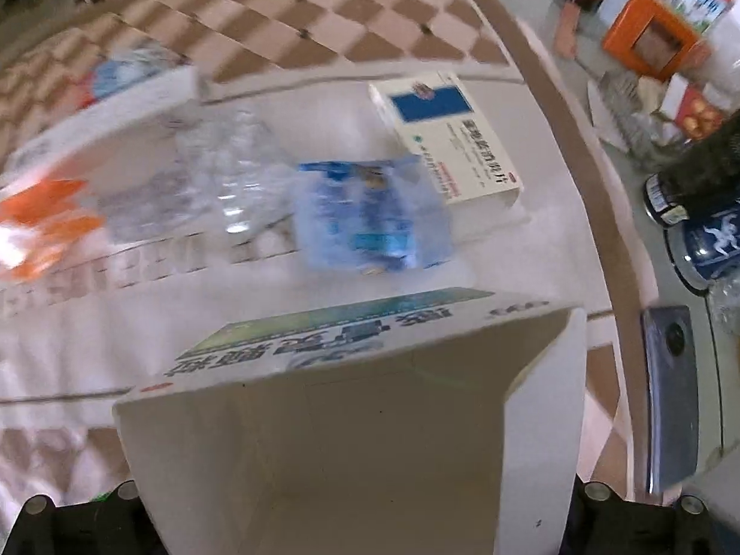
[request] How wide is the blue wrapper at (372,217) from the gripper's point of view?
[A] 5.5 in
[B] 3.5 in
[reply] [B]
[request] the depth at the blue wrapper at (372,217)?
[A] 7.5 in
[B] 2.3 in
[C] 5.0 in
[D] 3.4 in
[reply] [A]
